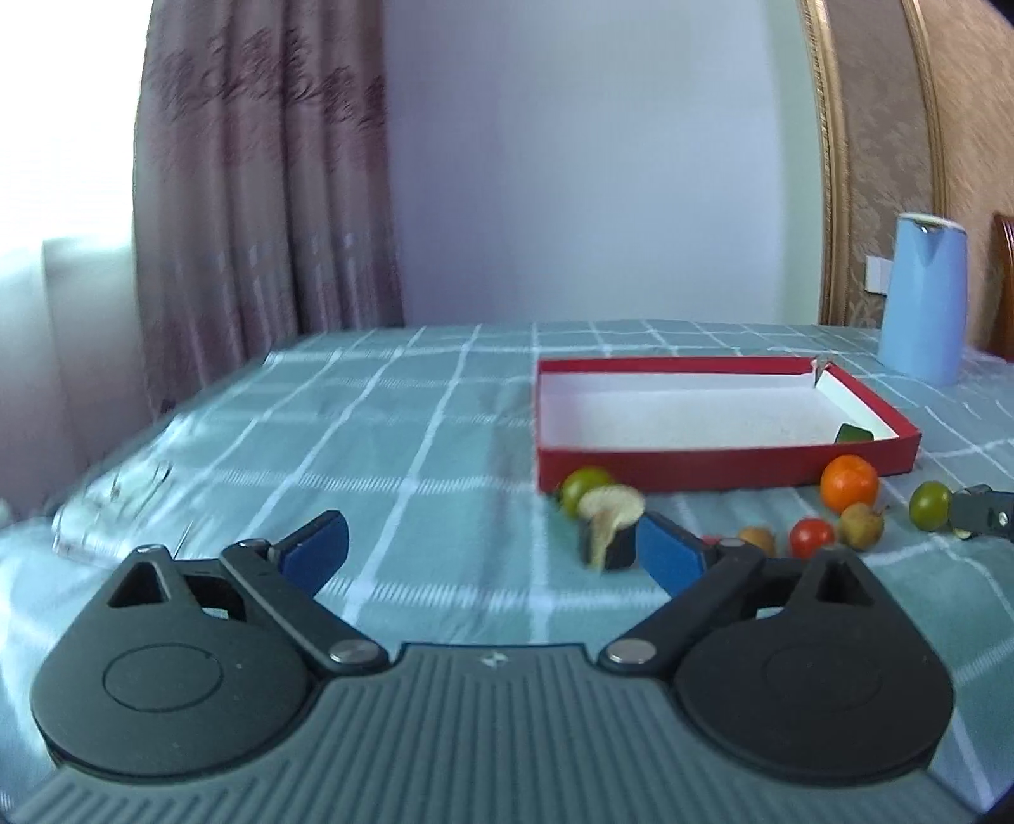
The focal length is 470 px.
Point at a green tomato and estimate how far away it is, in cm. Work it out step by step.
Location: (586, 479)
Edge pixels: (560, 507), (603, 469)
Size in the image = √((603 − 560)² + (507 − 469)²) = 57 px
Real size ≈ 3.3 cm
Distance from the camera = focal length × real size ÷ size in the image = 470 × 3.3 ÷ 57 = 27.2 cm
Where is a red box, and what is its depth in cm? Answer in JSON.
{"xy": [670, 424], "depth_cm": 38.2}
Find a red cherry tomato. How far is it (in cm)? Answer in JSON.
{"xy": [811, 533], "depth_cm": 20.9}
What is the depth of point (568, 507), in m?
0.26
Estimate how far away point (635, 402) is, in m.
0.43
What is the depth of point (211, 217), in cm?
77.2
